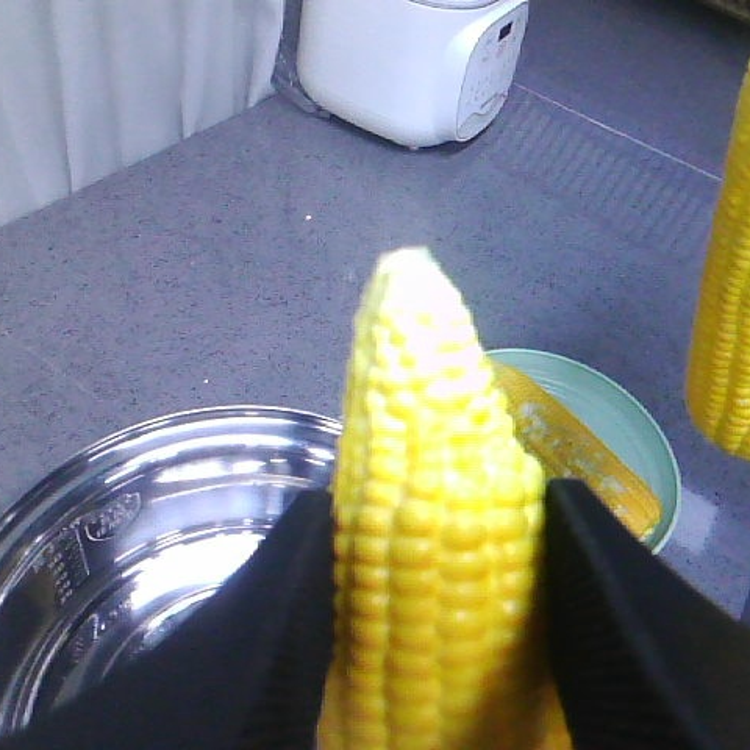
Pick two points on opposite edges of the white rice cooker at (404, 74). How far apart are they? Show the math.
Real span ~ 24.0 cm
Opposite edges: (297, 74), (513, 74)
Apparent span = 513 - 297 = 216 px
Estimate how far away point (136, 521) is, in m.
0.373
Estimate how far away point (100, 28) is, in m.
0.606
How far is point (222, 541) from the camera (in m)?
0.396
